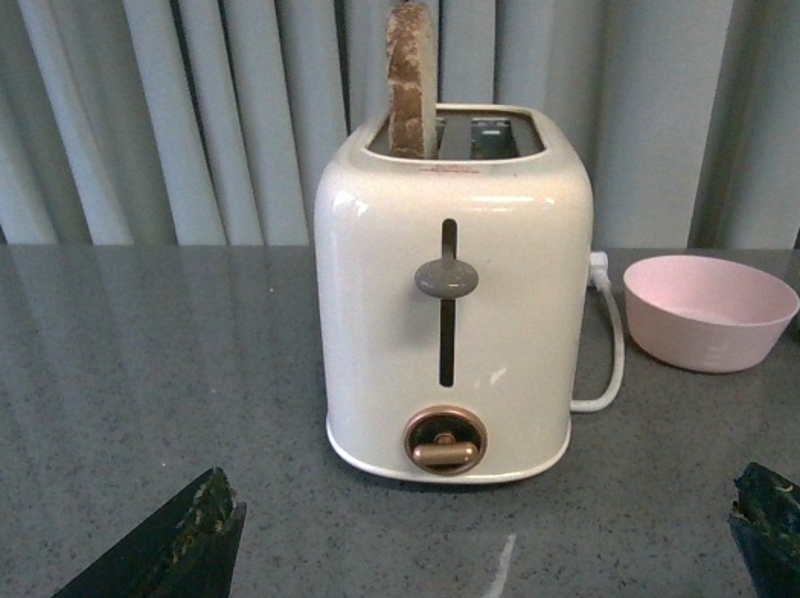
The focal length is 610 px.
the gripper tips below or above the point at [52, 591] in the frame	above
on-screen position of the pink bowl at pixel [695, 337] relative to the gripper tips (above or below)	above
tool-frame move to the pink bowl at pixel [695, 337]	right: 17.1 cm, down: 12.1 cm, forward: 26.5 cm
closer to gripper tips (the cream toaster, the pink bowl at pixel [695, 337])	the cream toaster
